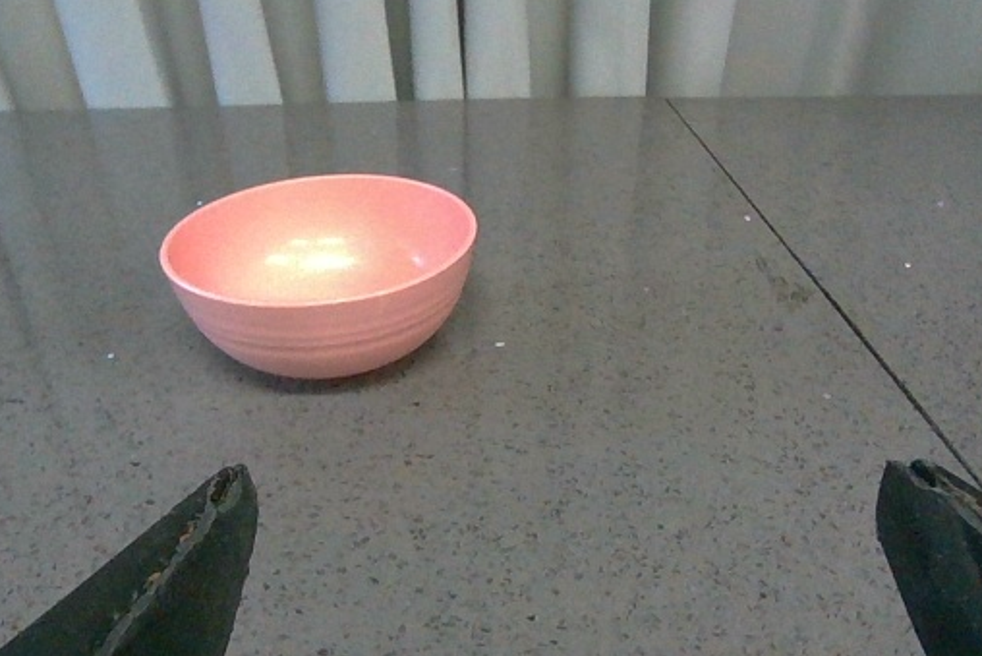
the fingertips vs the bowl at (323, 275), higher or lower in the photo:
lower
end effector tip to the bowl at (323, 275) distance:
323 mm
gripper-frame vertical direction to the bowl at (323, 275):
down
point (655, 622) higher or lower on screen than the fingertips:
lower
